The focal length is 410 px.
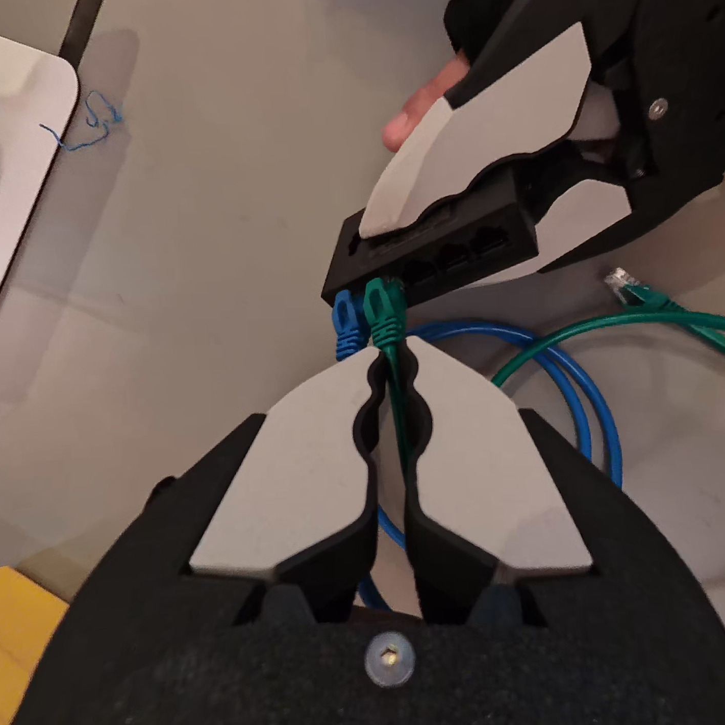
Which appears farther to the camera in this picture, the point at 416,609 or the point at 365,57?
the point at 365,57

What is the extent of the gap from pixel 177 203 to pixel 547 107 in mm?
255

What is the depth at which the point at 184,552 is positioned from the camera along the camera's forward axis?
0.067 meters

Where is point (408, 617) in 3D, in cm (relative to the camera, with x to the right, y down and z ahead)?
(2.6, 13.7, 21.6)

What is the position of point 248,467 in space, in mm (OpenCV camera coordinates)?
(-22, 21, 82)

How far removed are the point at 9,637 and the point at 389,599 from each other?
222mm

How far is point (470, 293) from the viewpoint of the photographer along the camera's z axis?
9.12 inches

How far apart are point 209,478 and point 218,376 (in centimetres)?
20.9

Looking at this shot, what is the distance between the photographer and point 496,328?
0.706 feet

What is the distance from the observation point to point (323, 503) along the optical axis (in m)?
0.073

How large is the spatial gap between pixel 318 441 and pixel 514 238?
9.7cm

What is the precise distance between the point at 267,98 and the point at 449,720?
0.331 m

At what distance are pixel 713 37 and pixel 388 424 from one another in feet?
0.661

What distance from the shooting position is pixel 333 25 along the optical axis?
0.274 metres

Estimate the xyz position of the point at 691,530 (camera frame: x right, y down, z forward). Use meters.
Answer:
(0.162, 0.083, 0.187)

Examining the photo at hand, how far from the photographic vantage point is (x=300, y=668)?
48 mm

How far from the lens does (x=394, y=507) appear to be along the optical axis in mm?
235

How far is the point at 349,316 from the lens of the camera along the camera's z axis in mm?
158

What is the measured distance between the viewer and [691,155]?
0.134 m
